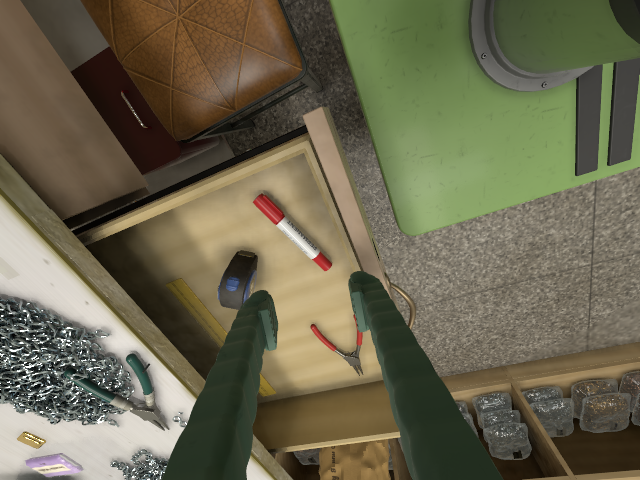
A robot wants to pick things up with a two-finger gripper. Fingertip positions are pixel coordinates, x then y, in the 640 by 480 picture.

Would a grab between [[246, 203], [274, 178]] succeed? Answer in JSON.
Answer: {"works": false, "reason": "slips"}

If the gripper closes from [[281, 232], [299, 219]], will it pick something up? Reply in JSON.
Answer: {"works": true}

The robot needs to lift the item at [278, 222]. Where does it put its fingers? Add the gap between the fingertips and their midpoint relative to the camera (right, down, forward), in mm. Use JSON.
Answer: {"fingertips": [[285, 239], [306, 223]], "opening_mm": 39, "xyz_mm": [-34, -11, 356]}

